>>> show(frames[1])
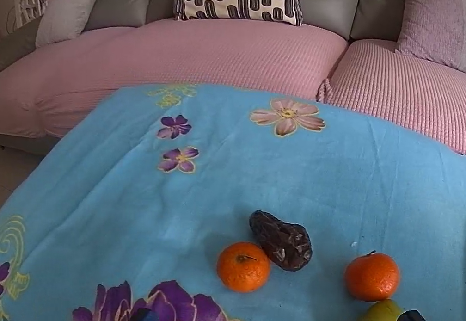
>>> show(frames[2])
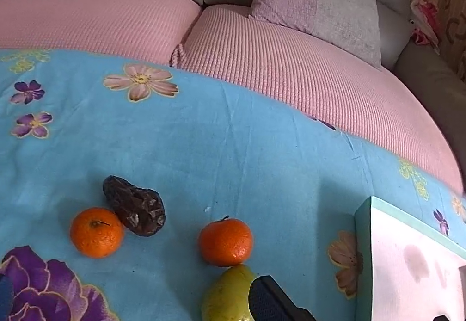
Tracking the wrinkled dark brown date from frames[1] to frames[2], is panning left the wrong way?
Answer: no
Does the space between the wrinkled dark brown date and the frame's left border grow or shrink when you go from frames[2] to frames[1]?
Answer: grow
